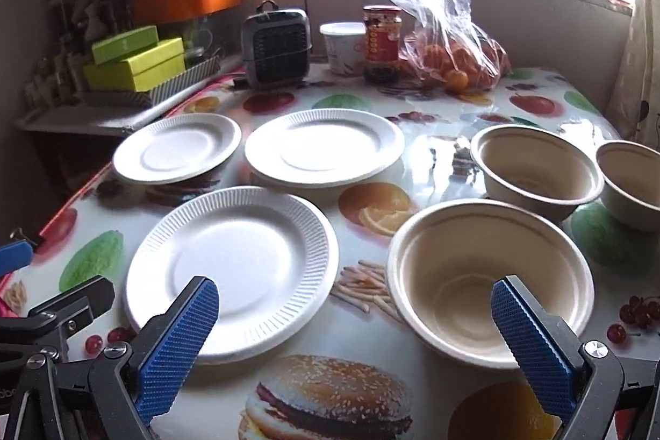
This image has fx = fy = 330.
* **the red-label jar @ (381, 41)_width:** 5.6 centimetres
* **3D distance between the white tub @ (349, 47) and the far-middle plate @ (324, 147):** 28.2 centimetres
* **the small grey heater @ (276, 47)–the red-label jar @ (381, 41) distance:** 17.4 centimetres
